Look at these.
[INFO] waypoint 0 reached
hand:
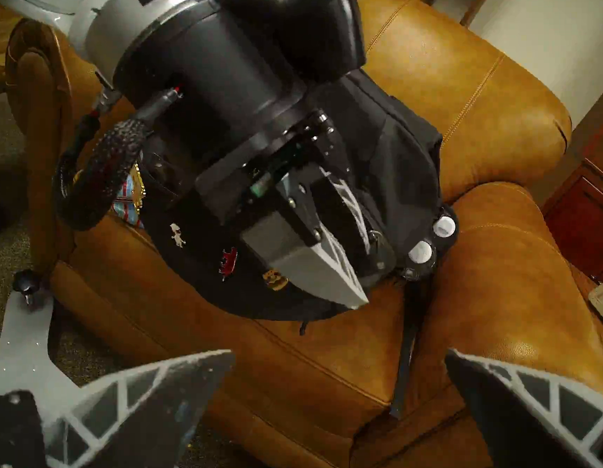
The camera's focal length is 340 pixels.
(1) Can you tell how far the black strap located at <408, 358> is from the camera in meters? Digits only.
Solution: 0.454
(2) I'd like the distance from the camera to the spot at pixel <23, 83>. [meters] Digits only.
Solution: 0.467
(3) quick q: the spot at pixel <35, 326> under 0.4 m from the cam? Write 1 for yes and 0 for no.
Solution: 0
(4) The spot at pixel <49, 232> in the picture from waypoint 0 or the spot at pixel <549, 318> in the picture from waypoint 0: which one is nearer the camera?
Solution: spot at pixel <549, 318> in the picture from waypoint 0
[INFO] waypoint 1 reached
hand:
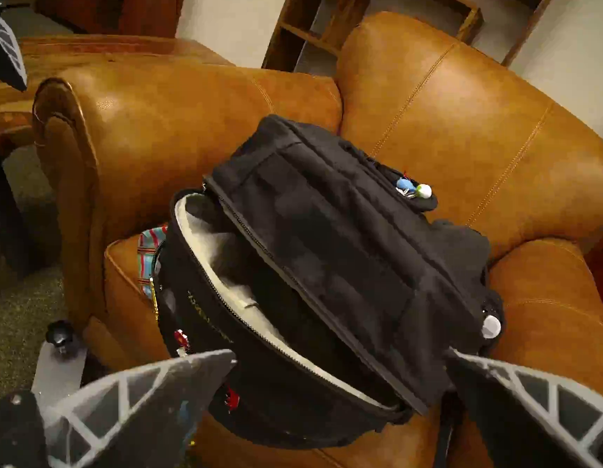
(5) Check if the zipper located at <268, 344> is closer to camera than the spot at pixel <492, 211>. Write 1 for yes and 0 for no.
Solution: 1
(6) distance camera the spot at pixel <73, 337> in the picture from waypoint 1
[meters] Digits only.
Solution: 0.732
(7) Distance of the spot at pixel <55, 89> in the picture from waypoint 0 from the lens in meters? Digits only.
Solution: 0.438
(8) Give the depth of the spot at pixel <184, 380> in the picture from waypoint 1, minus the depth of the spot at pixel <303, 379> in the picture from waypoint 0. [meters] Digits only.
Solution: -0.333
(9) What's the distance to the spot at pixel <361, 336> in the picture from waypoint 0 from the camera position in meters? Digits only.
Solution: 0.449
